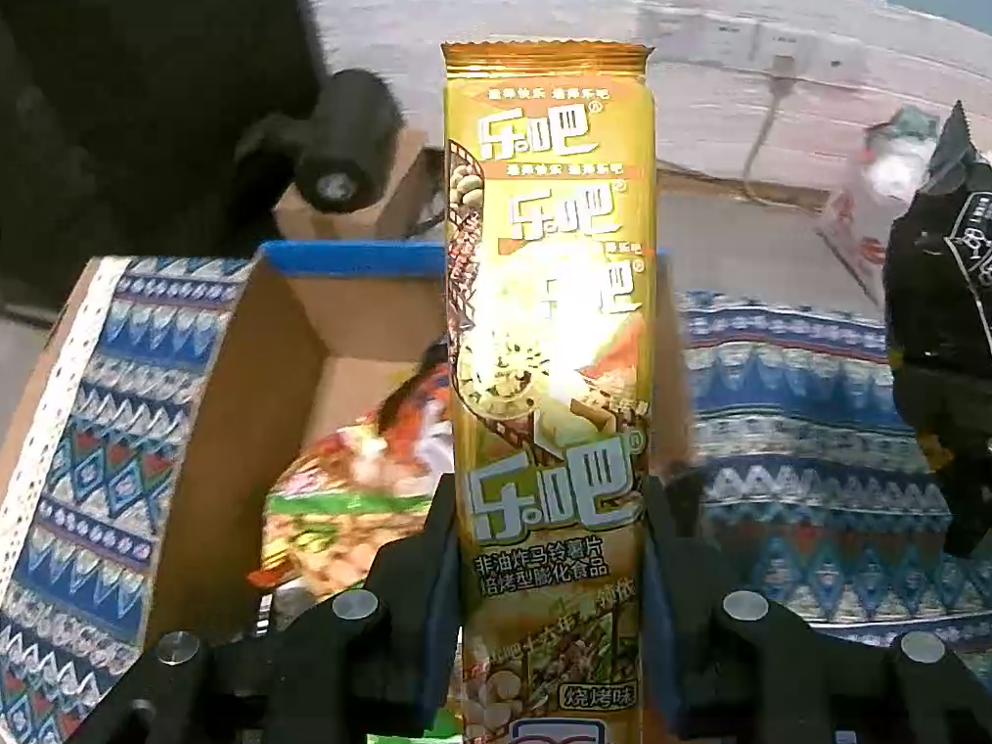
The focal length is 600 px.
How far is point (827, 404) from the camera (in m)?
0.360
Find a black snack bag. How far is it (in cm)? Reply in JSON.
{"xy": [974, 284], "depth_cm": 14.0}
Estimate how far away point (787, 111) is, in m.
0.847
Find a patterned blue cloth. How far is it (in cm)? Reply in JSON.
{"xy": [802, 459], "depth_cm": 33.6}
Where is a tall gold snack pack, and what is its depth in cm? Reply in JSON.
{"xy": [549, 361], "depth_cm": 9.9}
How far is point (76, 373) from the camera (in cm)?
37.6
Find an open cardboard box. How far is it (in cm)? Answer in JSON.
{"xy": [276, 361], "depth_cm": 32.7}
